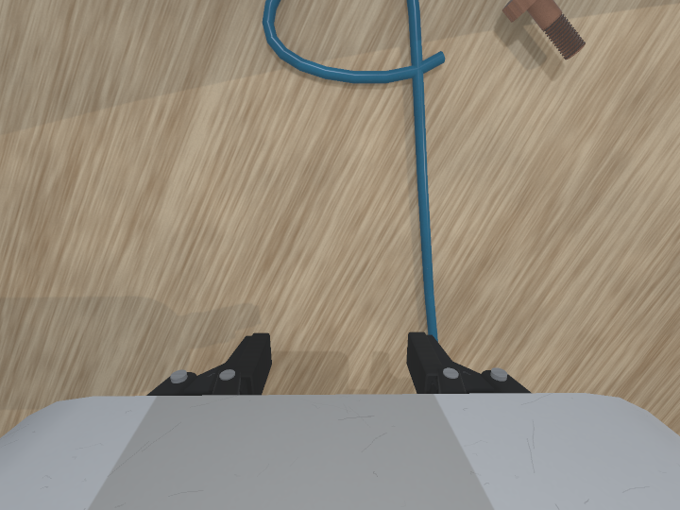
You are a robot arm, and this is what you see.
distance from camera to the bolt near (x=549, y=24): 6.0 in
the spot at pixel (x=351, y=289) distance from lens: 7.7 in
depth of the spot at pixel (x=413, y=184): 7.1 in
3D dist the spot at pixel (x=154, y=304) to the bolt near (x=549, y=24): 10.4 in
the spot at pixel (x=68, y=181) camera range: 6.8 in
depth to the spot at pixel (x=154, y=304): 7.5 in
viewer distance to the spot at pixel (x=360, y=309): 7.8 in
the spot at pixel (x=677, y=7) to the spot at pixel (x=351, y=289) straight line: 9.3 in
